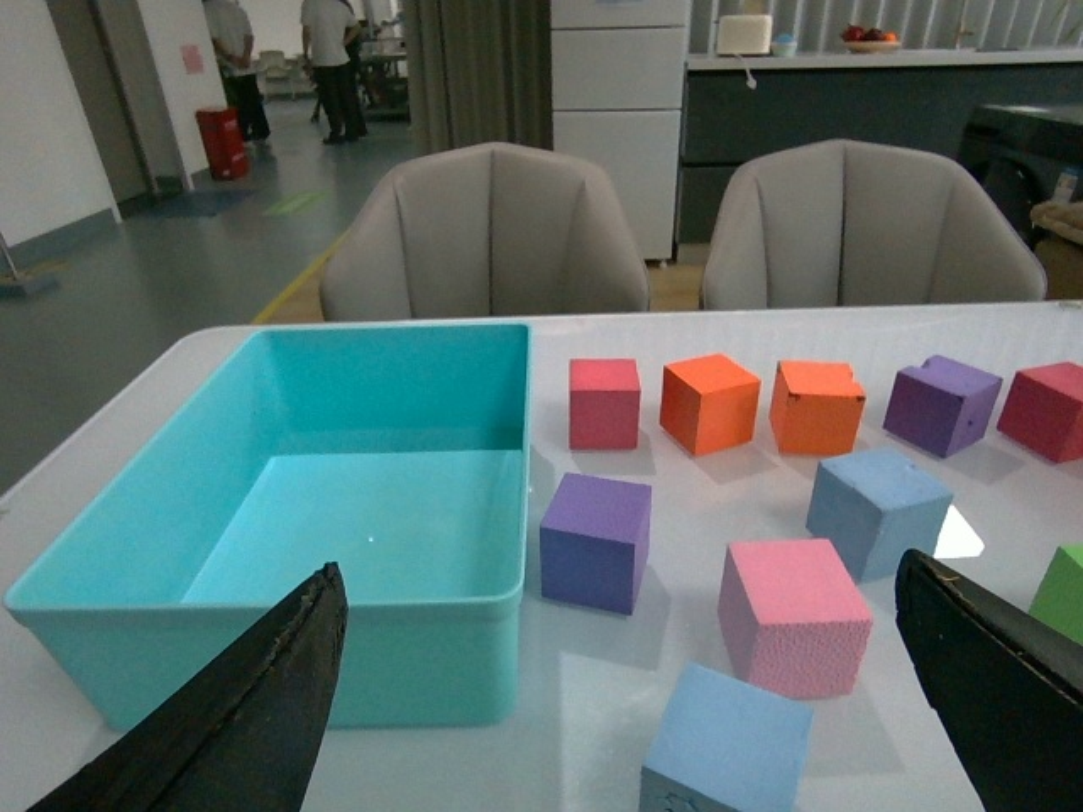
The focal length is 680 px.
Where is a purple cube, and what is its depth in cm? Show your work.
Pixel: (941, 401)
Edge pixels: (893, 390), (989, 422)
Size in the image = √((989 − 893)² + (422 − 390)²) = 101 px
Actual size ≈ 8.4 cm
Distance from the camera = focal length × actual size ÷ size in the image = 680 × 8.4 ÷ 101 = 56.6 cm
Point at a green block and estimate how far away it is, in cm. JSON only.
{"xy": [1058, 599], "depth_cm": 38.4}
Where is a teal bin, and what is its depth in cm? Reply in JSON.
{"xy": [366, 449], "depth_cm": 59.8}
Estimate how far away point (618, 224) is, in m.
0.971
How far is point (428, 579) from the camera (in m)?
0.460
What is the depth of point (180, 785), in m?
0.062
